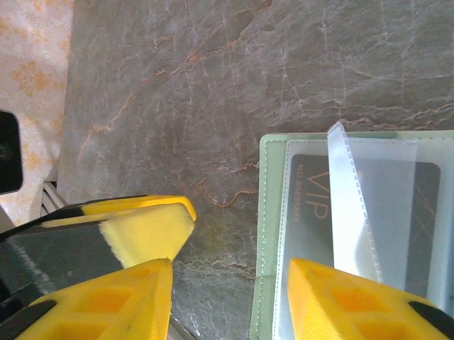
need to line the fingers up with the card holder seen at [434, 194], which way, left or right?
Right, no doubt.
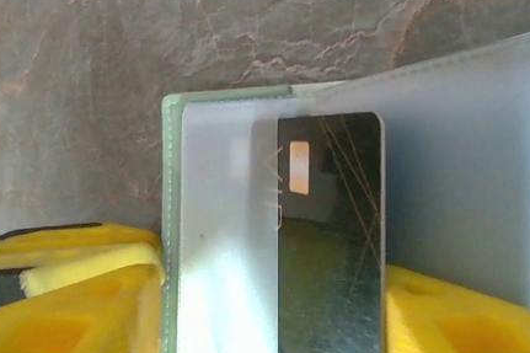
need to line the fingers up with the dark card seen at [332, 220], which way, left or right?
Right, no doubt.
